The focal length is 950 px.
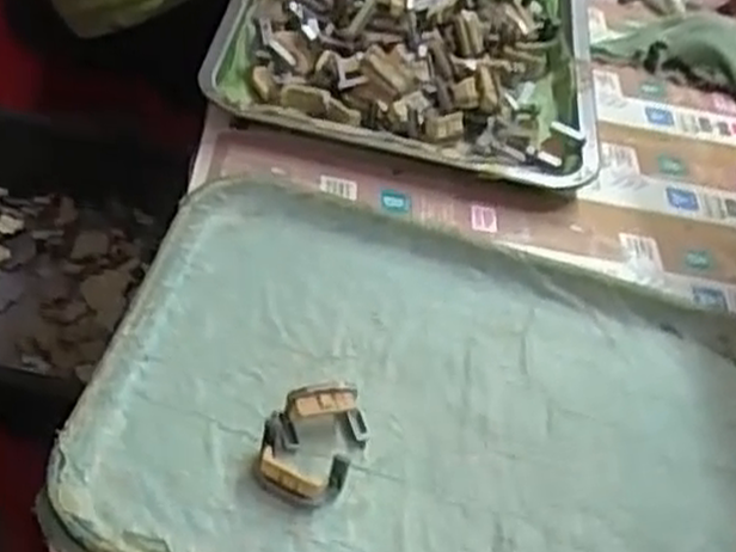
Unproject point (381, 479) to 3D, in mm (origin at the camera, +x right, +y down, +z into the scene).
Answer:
(5, 96, 441)

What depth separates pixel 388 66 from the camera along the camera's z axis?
650 mm

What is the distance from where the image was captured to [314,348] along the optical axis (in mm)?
491

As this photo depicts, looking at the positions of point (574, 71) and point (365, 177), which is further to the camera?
point (574, 71)

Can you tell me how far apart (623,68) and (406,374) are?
0.39m

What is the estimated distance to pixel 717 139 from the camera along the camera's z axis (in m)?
0.73

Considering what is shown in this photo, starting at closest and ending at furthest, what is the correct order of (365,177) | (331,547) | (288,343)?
(331,547), (288,343), (365,177)

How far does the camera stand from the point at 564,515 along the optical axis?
0.46 meters

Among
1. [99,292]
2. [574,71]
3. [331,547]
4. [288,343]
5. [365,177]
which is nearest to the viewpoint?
[331,547]

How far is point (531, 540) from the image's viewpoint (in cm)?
44.2

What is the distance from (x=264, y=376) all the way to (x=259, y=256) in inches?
3.59

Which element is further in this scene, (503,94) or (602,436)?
(503,94)

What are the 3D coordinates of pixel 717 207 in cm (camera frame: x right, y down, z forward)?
(22.3, -4.2, 66.3)

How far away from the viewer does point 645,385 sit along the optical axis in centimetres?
52.3

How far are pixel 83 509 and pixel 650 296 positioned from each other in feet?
1.11

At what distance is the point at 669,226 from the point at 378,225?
8.09 inches

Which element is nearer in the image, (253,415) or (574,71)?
(253,415)

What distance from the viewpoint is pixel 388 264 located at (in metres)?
0.54

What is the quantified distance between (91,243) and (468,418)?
48.4 centimetres

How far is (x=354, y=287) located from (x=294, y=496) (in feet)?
0.48

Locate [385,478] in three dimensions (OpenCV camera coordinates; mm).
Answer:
(7, 95, 442)

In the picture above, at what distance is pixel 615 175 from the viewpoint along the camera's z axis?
0.66 metres

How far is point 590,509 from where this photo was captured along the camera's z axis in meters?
0.46
